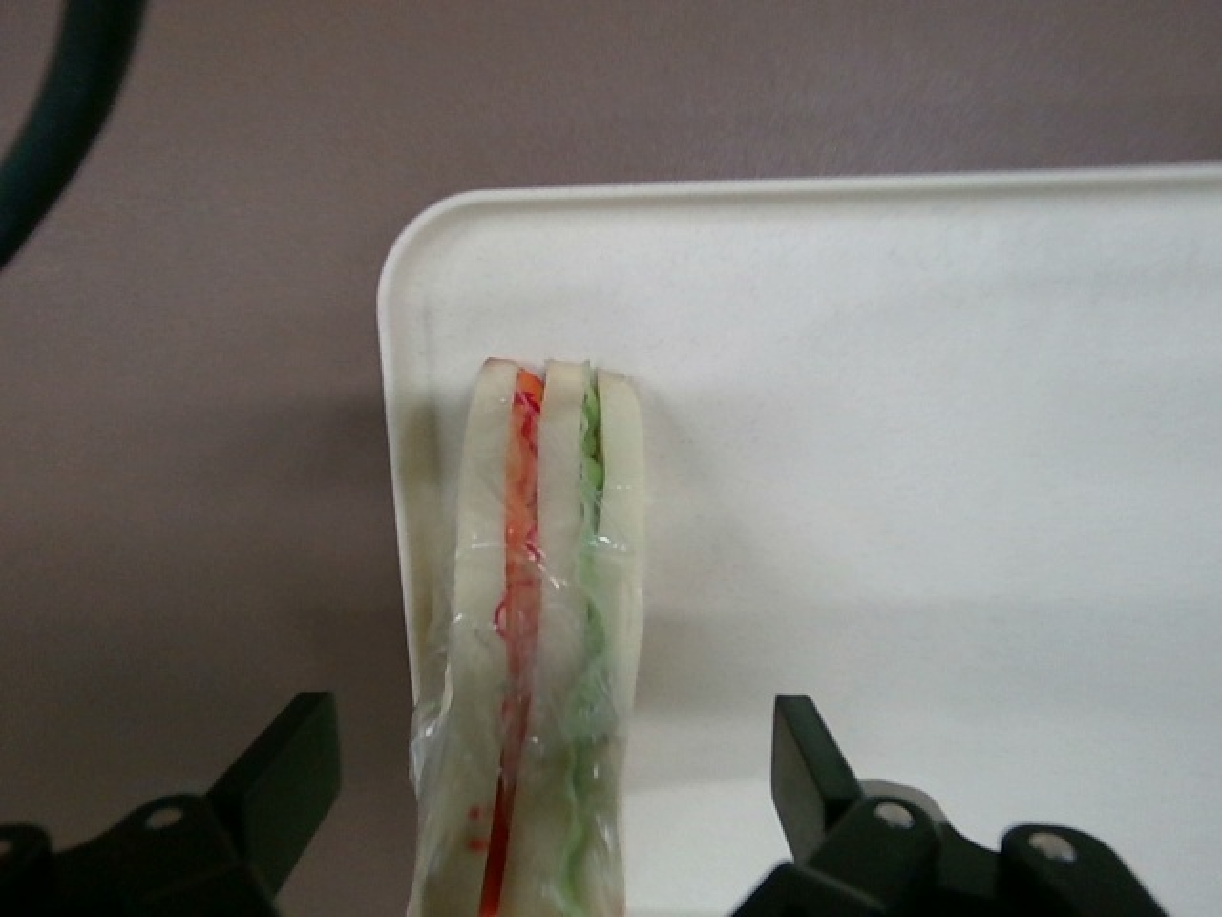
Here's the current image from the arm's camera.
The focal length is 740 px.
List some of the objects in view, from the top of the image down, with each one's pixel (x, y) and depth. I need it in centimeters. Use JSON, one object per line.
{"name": "white plastic tray", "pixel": [936, 463], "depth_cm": 22.4}
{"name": "wrapped sandwich", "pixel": [520, 765], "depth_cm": 16.4}

